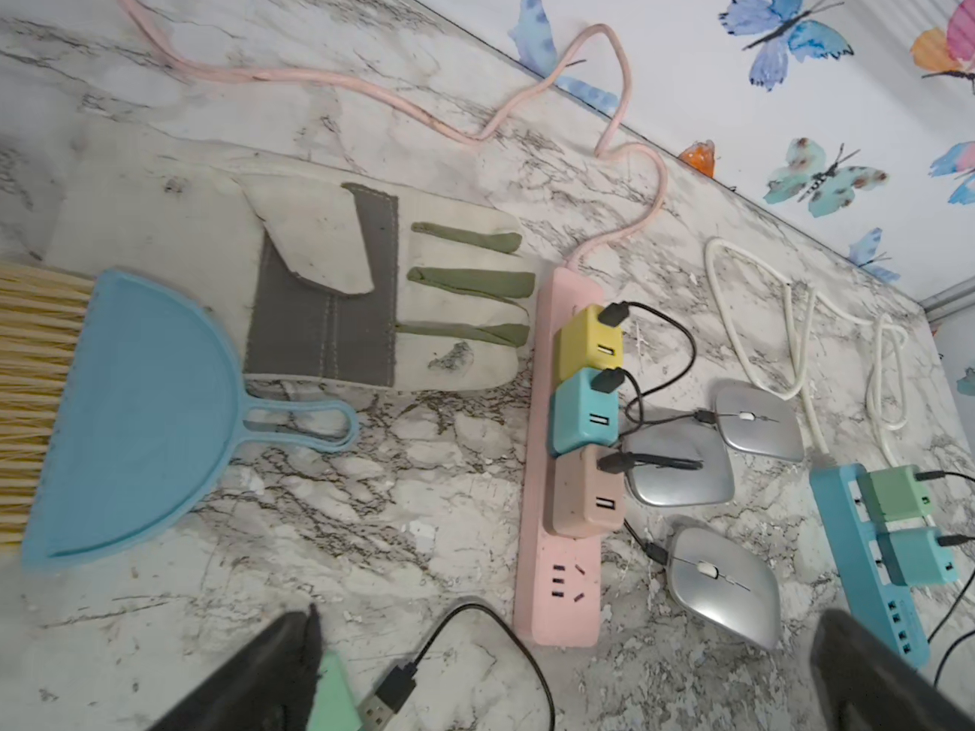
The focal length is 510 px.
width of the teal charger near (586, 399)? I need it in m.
0.040
